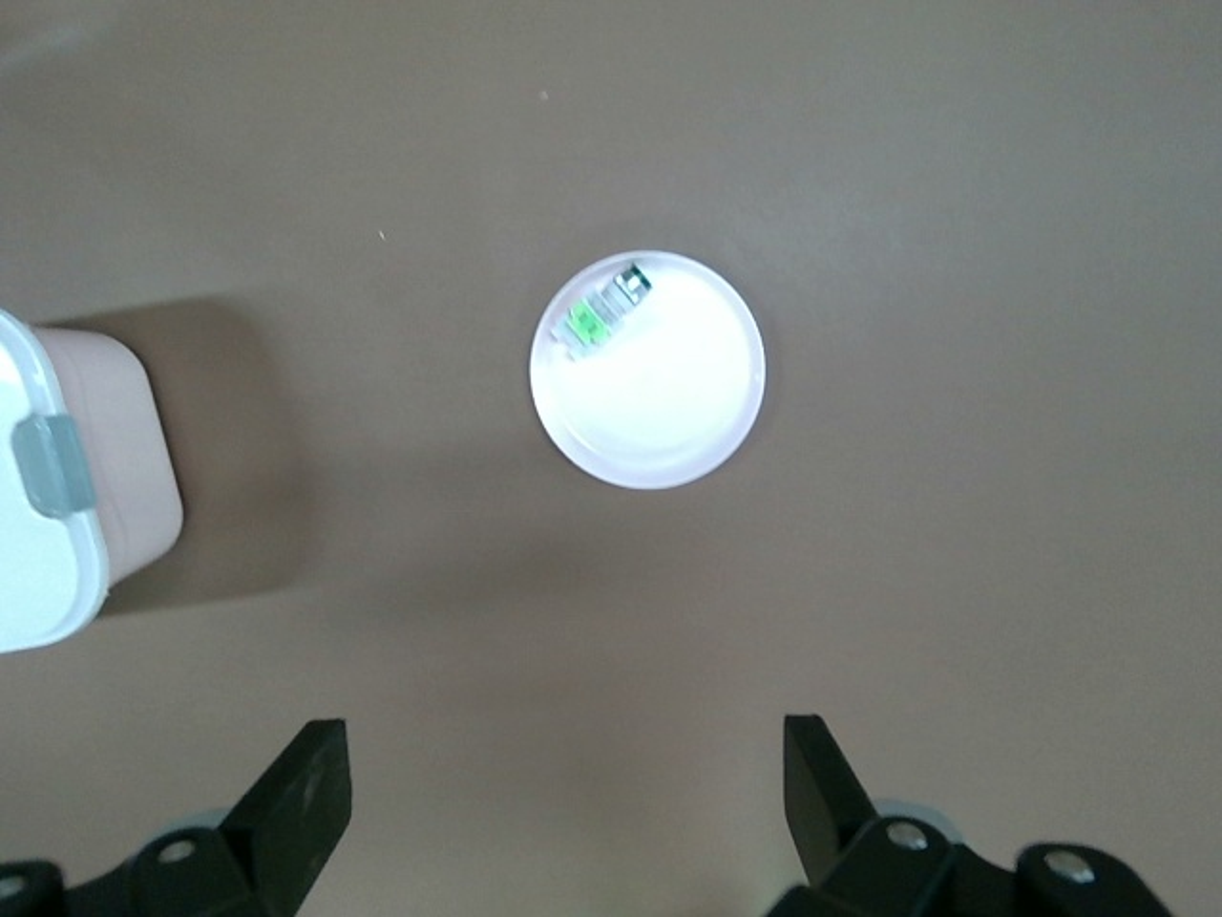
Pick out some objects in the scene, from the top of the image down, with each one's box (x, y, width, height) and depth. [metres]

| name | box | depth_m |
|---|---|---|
| white round plate | [531, 250, 235, 239] | 0.598 |
| small glass vial | [552, 264, 101, 95] | 0.566 |
| white plastic container | [0, 309, 183, 342] | 0.489 |

